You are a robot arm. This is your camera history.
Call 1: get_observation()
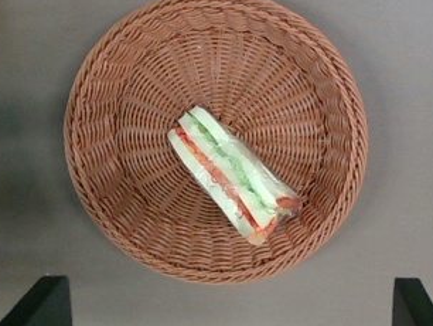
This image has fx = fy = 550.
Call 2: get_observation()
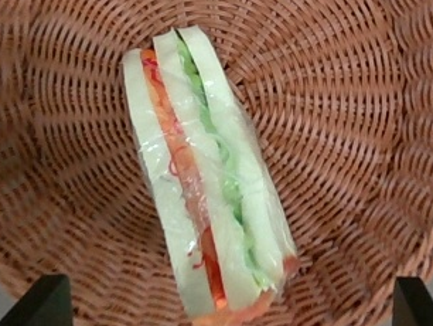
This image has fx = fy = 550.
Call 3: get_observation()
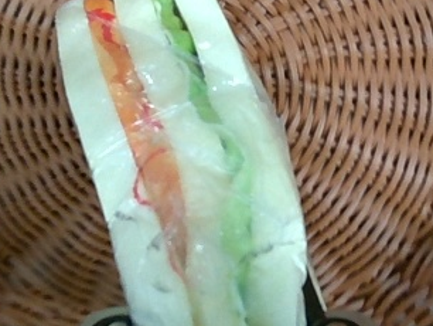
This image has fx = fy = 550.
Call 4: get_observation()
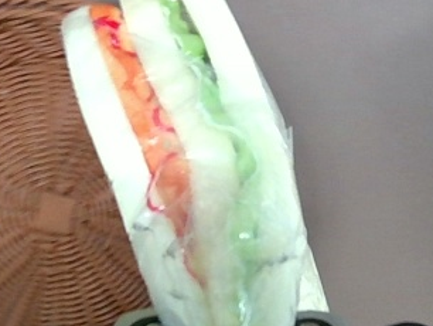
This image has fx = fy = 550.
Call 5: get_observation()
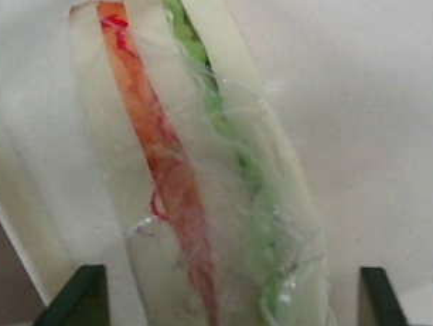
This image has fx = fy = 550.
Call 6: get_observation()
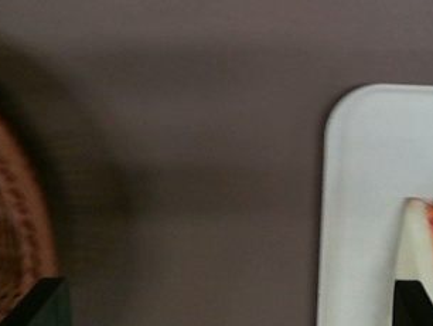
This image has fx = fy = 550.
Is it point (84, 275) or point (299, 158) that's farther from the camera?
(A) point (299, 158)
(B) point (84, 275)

(B)

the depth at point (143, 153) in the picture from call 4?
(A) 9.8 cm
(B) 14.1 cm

(B)

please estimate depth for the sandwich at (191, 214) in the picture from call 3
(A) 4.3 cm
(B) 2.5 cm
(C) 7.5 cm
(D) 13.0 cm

(D)

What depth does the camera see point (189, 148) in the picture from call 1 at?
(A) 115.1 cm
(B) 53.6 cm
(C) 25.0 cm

(B)

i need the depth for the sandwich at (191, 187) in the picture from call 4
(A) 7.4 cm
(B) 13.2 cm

(B)

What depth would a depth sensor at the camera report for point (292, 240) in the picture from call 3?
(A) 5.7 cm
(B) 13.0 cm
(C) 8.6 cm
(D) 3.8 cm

(B)

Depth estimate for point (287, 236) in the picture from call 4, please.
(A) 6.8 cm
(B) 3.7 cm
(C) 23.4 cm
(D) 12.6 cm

(D)

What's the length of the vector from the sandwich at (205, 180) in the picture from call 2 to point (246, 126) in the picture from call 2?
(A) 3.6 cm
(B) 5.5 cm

(A)

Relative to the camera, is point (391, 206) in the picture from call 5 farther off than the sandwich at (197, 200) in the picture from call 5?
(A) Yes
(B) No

(A)

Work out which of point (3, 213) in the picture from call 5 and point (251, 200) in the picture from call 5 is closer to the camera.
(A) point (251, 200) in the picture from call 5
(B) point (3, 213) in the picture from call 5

(A)

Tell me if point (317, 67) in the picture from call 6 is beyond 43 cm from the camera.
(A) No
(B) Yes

(A)

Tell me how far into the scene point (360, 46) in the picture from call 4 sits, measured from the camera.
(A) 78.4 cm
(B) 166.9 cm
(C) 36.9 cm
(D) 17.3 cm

(C)

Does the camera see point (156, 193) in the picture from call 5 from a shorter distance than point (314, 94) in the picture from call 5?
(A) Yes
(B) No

(A)

